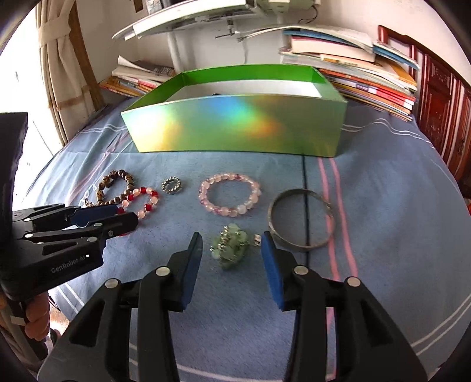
in the picture, is the green charm down or up relative to the green box at (287, 109)?
=> Down.
Is the 50 millimeters finger gap too small to fit the green charm?
=> No.
